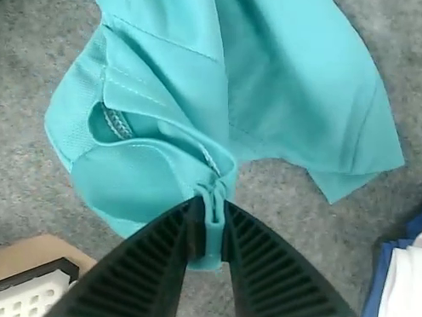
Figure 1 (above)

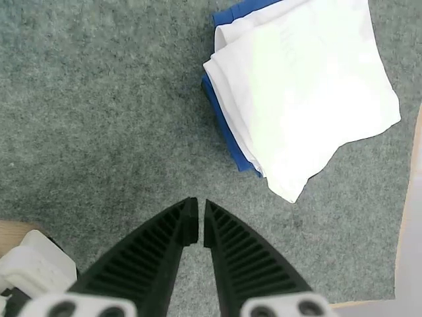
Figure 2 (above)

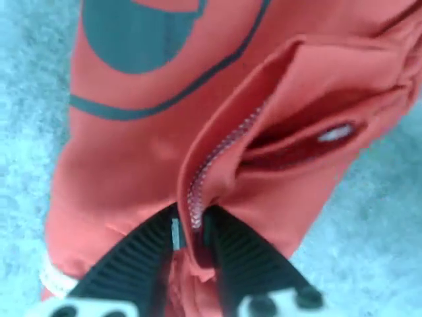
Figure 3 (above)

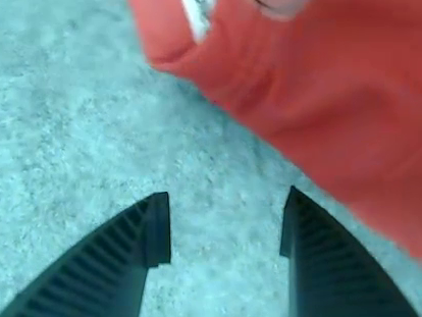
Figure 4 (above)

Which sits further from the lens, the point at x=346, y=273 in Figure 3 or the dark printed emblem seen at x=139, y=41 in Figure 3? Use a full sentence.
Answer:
As for the dark printed emblem seen at x=139, y=41 in Figure 3 and the point at x=346, y=273 in Figure 3, the farther away is the point at x=346, y=273 in Figure 3.
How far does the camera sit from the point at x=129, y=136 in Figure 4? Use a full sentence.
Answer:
The photo places the point at x=129, y=136 in Figure 4 at a depth of 16.9 cm.
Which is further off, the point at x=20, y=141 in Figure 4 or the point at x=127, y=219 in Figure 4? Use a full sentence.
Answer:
Of the point at x=20, y=141 in Figure 4 and the point at x=127, y=219 in Figure 4, the more remote from the camera is the point at x=20, y=141 in Figure 4.
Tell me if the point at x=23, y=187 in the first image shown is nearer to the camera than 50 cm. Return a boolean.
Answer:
True
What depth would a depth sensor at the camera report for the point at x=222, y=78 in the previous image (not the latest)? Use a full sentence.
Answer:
The camera depth at the point at x=222, y=78 in the previous image (not the latest) is 11.1 cm.
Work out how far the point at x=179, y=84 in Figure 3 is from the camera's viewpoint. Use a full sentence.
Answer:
The distance from the camera to the point at x=179, y=84 in Figure 3 comes out to 11.1 cm.
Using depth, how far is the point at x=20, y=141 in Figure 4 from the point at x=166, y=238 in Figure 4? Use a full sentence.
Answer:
The Euclidean distance from the point at x=20, y=141 in Figure 4 to the point at x=166, y=238 in Figure 4 measures 8.7 cm.
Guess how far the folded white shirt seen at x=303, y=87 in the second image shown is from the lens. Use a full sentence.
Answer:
The folded white shirt seen at x=303, y=87 in the second image shown has a depth from the camera of 25.4 cm.
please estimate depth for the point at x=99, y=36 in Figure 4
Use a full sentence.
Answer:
The distance from the camera to the point at x=99, y=36 in Figure 4 is 16.5 cm.
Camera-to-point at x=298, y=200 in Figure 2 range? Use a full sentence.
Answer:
Relative to the camera, the point at x=298, y=200 in Figure 2 sits at a depth of 34.0 cm.
